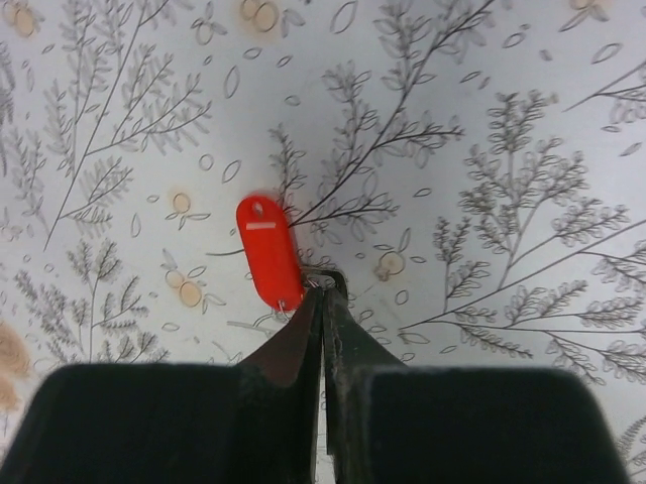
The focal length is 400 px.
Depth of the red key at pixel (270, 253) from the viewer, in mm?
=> 150 mm
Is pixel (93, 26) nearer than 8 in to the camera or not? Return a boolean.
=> true
